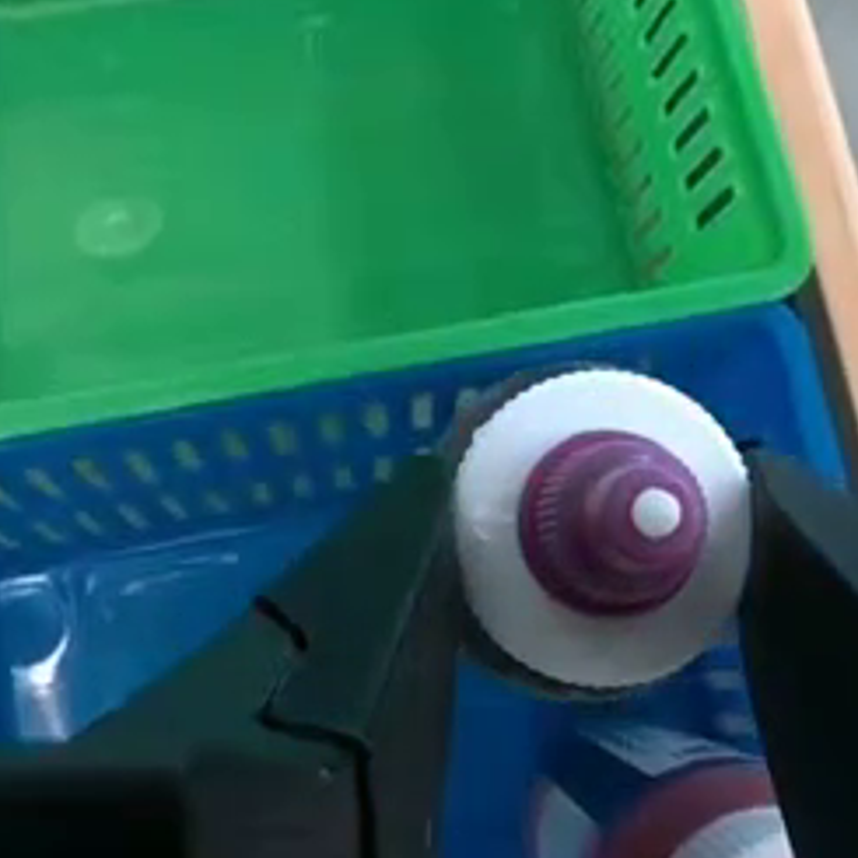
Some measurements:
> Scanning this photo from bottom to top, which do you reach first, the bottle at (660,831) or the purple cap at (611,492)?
The bottle.
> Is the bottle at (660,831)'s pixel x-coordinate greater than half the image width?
Yes.
